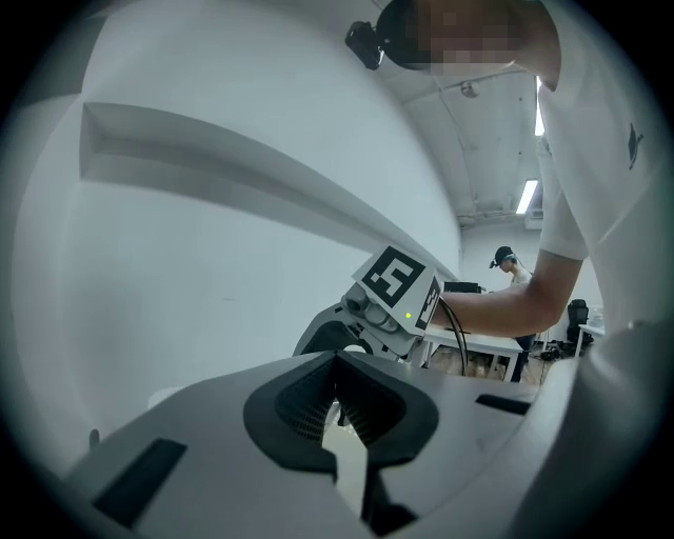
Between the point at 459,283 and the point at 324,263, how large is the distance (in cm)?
144.1

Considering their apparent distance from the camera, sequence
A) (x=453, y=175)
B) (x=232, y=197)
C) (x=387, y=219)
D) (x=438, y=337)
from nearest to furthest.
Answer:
1. (x=232, y=197)
2. (x=387, y=219)
3. (x=438, y=337)
4. (x=453, y=175)

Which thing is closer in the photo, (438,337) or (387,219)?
(387,219)

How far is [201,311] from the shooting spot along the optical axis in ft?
1.241

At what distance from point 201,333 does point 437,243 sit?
1977 millimetres

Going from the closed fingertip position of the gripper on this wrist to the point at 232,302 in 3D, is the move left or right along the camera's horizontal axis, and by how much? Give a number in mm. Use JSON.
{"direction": "left", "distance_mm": 346}

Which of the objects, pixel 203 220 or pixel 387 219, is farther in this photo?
pixel 387 219

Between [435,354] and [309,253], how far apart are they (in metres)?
2.942

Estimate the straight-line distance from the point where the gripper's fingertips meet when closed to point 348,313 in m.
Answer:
0.084

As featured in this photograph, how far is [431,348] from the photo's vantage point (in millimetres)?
2011

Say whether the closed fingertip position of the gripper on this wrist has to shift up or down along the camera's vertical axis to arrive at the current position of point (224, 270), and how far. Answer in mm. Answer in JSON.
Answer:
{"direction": "up", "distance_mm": 53}

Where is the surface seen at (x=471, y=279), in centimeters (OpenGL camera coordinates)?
(352.7, -25.8, -349.0)

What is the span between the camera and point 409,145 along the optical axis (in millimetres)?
1130

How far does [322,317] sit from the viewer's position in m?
0.212

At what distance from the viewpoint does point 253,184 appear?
1.550 ft

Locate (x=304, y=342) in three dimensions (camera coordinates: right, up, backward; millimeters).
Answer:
(-47, -102, -208)

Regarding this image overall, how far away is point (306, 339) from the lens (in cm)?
20.8

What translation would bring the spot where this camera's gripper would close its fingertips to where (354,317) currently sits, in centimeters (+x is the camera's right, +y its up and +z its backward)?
(1.1, -0.4, -7.7)

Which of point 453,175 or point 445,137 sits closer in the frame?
point 445,137

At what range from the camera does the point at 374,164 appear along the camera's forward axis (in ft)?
2.333

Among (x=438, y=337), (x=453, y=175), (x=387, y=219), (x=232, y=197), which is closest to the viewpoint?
(x=232, y=197)

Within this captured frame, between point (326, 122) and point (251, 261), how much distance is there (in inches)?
24.09

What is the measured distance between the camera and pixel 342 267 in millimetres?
781

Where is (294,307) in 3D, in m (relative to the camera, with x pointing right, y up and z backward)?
(-0.174, -0.150, -0.601)

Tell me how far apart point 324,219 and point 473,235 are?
15.686 feet

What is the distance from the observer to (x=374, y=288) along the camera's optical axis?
0.163 m

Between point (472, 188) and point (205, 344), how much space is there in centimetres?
392.2
